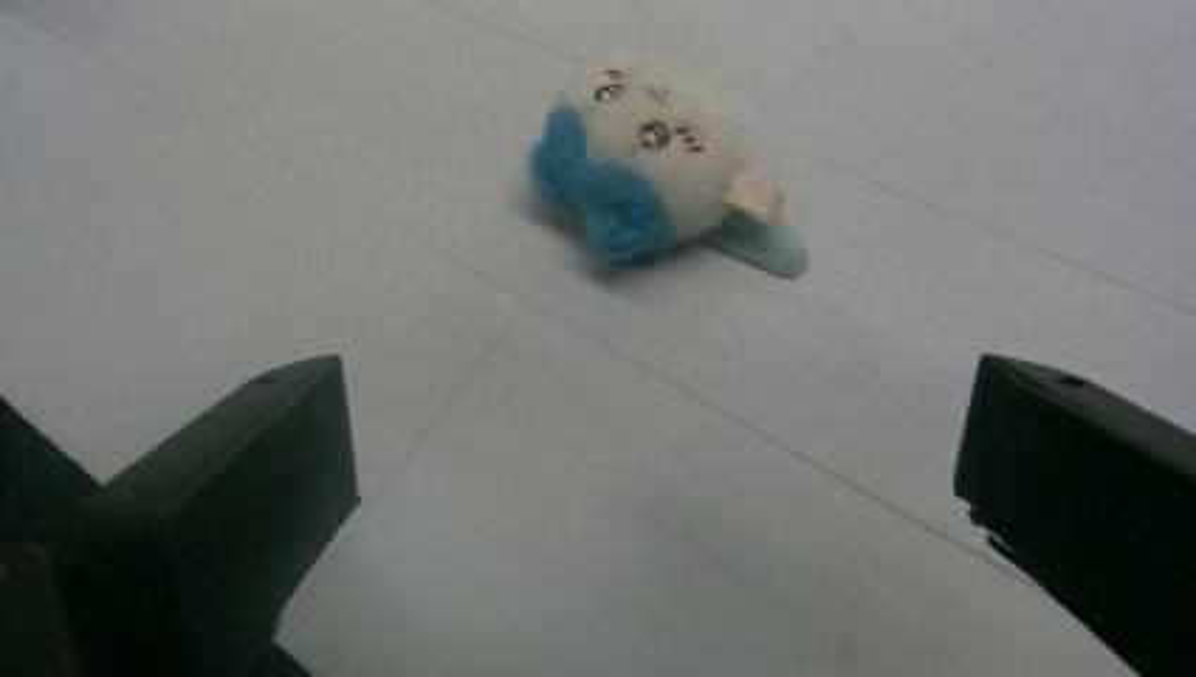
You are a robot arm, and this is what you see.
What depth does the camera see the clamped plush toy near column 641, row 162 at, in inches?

~6.5in

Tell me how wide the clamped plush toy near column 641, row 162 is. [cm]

~7.2cm

